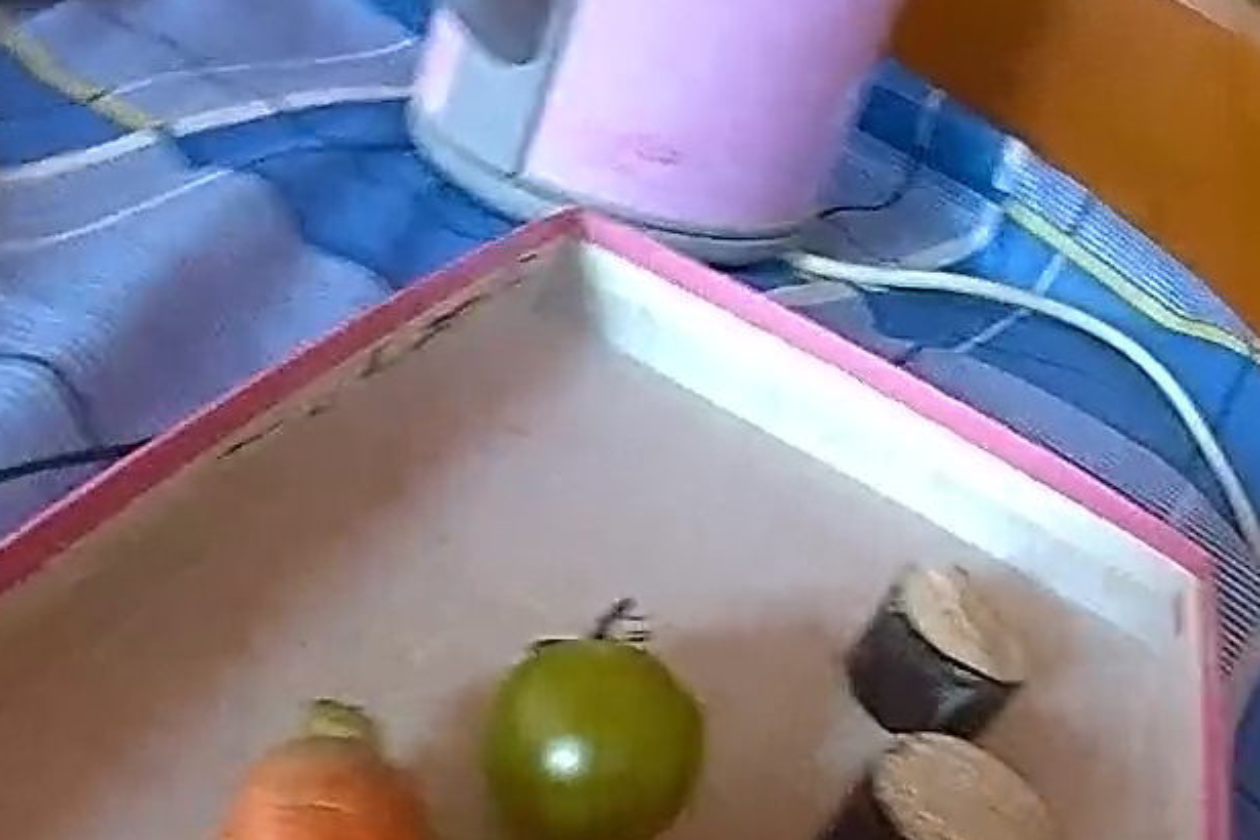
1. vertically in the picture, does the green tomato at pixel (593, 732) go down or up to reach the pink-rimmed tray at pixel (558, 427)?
up
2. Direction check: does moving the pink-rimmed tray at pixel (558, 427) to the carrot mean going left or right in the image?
left
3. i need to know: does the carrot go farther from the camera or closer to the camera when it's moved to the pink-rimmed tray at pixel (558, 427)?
farther
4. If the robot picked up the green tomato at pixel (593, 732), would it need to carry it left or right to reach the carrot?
left
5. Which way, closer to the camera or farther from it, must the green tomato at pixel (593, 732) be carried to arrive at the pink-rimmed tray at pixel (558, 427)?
farther
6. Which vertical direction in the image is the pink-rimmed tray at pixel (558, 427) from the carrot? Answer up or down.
up
